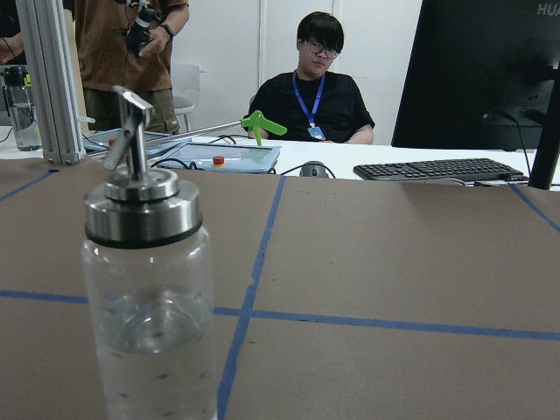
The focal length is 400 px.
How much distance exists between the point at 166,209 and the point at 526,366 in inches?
12.17

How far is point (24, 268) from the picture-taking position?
0.423 meters

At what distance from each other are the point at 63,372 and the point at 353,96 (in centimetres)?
165.6

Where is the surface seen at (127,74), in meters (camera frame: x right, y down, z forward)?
(-0.618, -0.539, 1.627)

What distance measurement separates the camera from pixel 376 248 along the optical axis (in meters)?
0.492

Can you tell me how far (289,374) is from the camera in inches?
11.92

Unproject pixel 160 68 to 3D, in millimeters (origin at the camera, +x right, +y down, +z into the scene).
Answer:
(-502, -584, 1686)

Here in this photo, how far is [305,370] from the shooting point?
308 mm

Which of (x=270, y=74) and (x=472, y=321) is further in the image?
(x=270, y=74)

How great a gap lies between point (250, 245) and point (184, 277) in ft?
0.986

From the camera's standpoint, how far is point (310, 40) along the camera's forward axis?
164.5cm

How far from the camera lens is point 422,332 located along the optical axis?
0.354 metres

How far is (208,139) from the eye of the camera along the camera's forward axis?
4.301 ft

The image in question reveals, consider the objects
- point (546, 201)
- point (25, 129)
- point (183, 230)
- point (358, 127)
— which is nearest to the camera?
point (183, 230)

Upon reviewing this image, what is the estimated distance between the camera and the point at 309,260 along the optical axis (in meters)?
0.460

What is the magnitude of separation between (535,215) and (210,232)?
48.0cm

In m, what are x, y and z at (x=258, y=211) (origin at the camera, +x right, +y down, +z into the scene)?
(-0.032, 0.004, 0.582)

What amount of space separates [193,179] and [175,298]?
52.6 cm

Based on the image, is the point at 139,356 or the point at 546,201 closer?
the point at 139,356

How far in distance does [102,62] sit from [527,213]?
158.5 centimetres

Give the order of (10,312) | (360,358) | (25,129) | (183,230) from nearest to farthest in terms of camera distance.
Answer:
1. (183,230)
2. (360,358)
3. (10,312)
4. (25,129)

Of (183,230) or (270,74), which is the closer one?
(183,230)
